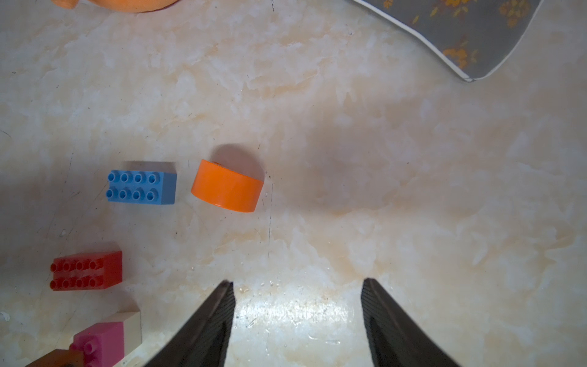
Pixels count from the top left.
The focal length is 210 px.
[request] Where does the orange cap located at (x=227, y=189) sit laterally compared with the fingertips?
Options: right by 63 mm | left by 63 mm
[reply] left by 63 mm
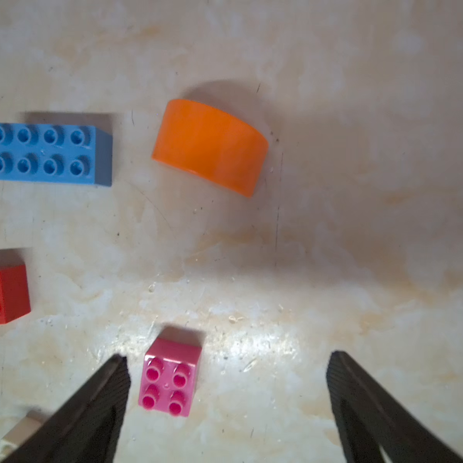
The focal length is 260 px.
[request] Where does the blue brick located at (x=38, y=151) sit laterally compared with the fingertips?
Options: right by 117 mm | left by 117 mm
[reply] left by 117 mm
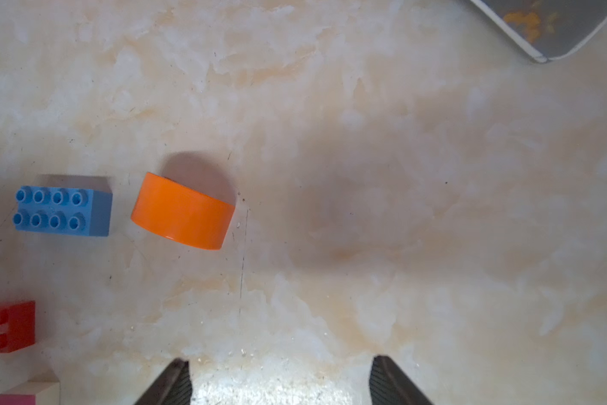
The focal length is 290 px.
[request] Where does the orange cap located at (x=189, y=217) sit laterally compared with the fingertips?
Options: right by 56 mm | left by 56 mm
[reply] left by 56 mm
